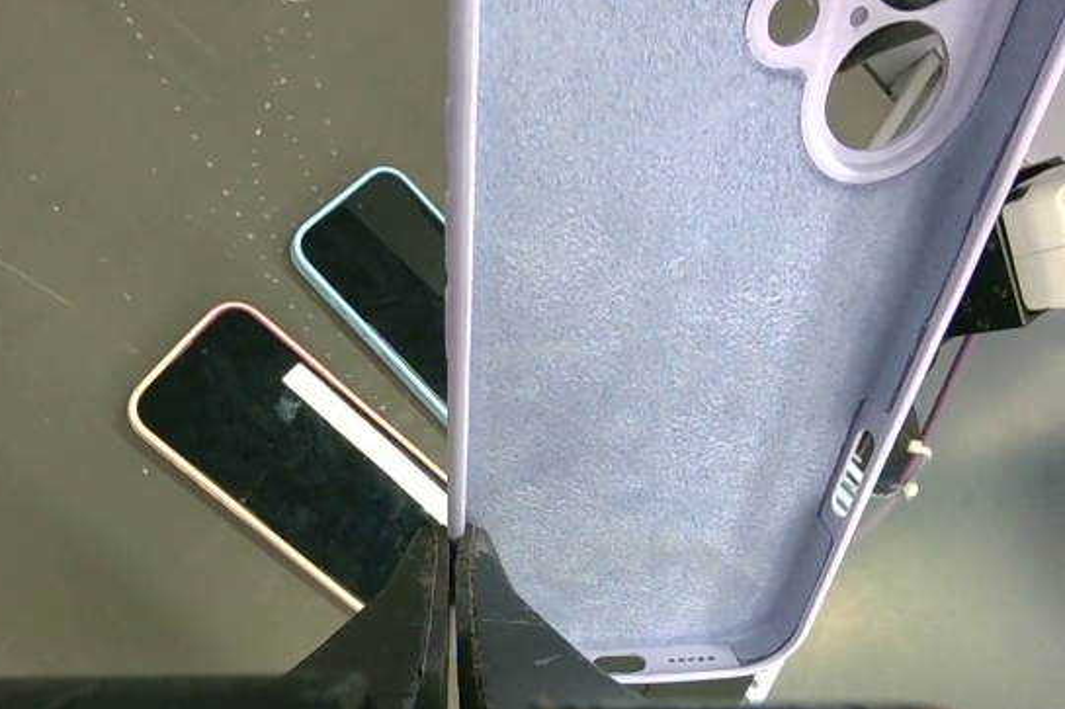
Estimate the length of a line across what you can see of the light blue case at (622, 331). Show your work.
Real size ≈ 7.6 cm
Edge pixels: (448, 331), (944, 331)
Size in pixels = 944 - 448 = 496 px
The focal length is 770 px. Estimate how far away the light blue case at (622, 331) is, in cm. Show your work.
Distance = focal length * real size / size in pixels = 770 * 7.6 / 496 = 11.8 cm
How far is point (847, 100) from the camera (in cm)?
54.9
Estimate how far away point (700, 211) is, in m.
0.110
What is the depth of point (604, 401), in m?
0.129
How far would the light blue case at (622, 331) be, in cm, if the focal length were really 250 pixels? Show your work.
Distance = focal length * real size / size in pixels = 250 * 7.6 / 496 = 3.8 cm
